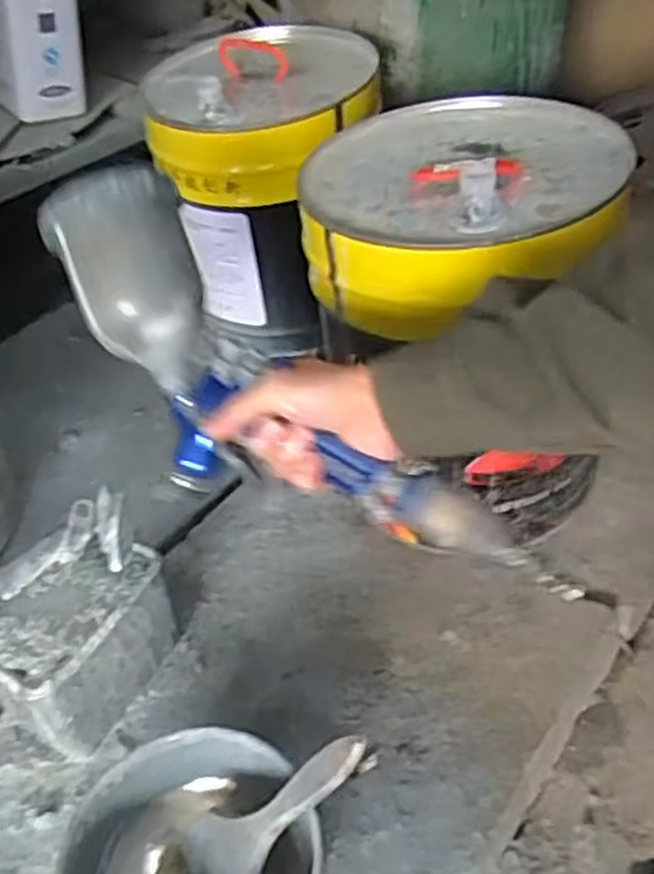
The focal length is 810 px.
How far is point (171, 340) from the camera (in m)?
0.507
